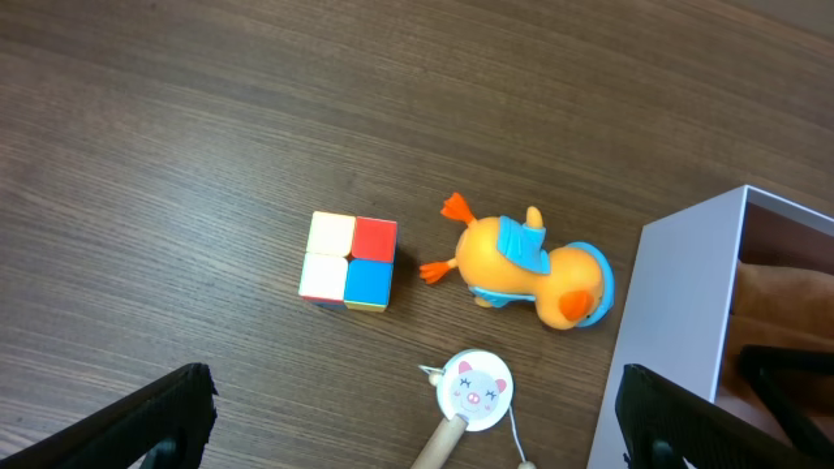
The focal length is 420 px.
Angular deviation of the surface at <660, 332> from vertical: 2 degrees
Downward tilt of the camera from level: 74 degrees
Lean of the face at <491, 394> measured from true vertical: 76 degrees
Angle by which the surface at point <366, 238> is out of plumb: 88 degrees
